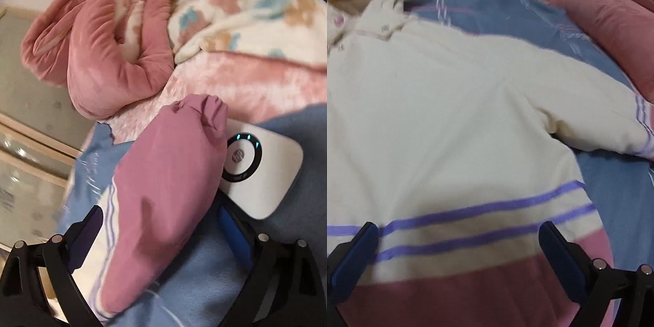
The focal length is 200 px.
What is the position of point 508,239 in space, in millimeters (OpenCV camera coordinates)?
(13, 48, 119)

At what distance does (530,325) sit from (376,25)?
1.151 ft

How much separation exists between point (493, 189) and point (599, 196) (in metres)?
0.117

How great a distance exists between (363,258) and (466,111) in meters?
0.128

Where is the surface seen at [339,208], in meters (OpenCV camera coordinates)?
(-0.095, 0.029, 0.095)

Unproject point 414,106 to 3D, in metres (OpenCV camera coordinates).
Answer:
(-0.061, -0.047, 0.146)

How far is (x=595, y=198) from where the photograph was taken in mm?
170

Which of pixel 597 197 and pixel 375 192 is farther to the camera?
pixel 597 197

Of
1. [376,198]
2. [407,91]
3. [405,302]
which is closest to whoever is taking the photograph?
[405,302]

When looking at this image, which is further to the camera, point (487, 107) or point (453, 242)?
point (487, 107)

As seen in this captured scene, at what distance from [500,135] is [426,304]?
12.9 centimetres

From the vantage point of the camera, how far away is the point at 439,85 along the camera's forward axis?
163 mm

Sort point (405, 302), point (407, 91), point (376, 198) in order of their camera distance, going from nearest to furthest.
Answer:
point (405, 302) < point (376, 198) < point (407, 91)

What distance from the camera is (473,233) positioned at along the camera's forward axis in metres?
0.115

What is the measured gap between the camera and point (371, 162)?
116 millimetres

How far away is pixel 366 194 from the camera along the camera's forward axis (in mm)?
106

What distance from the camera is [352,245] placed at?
72 mm

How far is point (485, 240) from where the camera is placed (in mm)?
115

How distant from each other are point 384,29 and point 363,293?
279 mm

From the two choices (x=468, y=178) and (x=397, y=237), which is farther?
(x=468, y=178)

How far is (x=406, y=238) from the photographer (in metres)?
0.101

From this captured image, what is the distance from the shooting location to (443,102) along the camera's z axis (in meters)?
0.155

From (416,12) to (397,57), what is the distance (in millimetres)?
219
